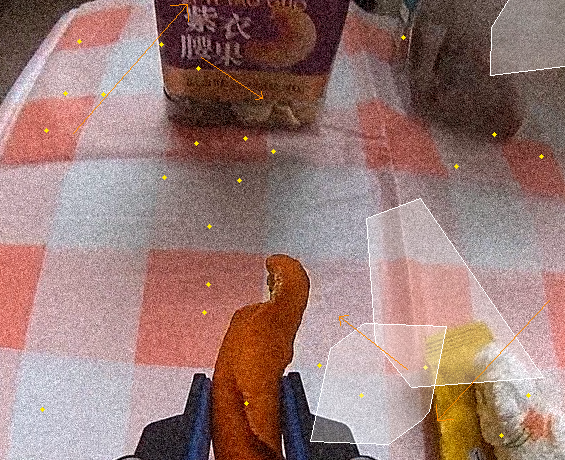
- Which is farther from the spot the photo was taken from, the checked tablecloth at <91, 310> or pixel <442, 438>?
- The checked tablecloth at <91, 310>
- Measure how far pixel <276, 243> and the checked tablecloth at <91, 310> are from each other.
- 96 mm
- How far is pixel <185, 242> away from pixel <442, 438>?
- 152 mm
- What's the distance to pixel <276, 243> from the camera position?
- 212 mm
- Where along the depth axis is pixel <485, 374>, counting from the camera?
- 162 mm
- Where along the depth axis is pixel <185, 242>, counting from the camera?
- 207 mm
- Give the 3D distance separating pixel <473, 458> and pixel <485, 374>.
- 40 mm
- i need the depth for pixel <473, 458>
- 158 mm
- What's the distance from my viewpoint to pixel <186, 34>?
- 190 mm
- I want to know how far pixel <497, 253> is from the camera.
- 225 mm
